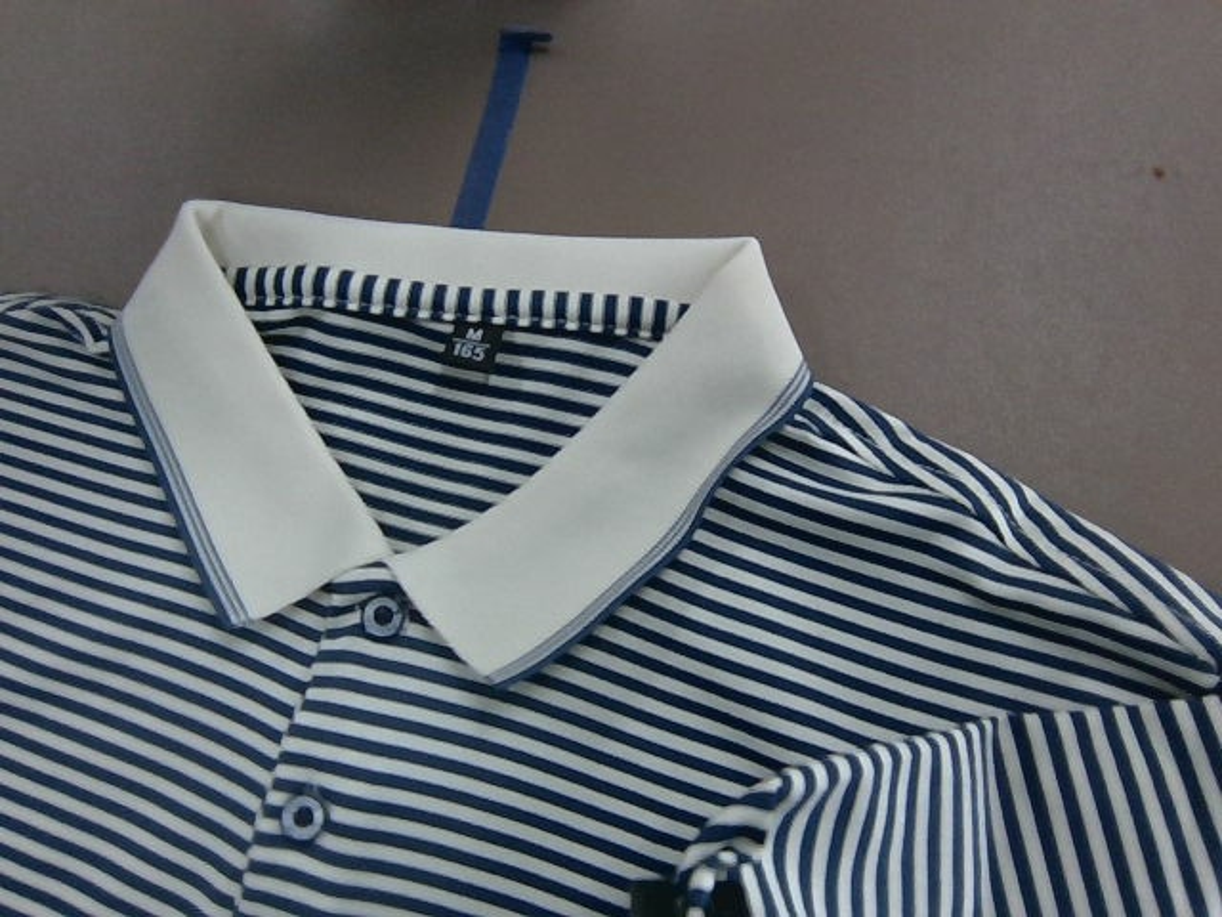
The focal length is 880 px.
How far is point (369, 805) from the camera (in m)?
0.212
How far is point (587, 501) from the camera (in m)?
0.228
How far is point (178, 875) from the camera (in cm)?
21.1
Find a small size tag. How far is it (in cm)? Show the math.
Position in the image: (472, 344)
Edge pixels: (447, 339), (497, 352)
Apparent size = sqrt((497 - 447)^2 + (352 - 339)^2) = 52 px
Real size: about 1.4 cm
Depth = focal length * real size / apparent size = 880 * 1.4 / 52 = 23.7 cm
